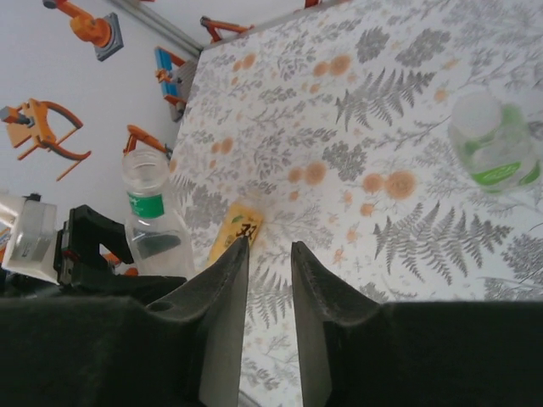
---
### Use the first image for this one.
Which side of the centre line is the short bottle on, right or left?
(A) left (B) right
(A)

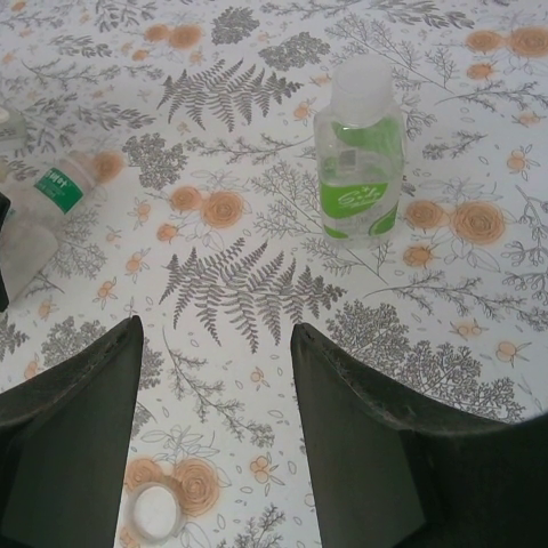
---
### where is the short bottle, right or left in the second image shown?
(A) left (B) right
(B)

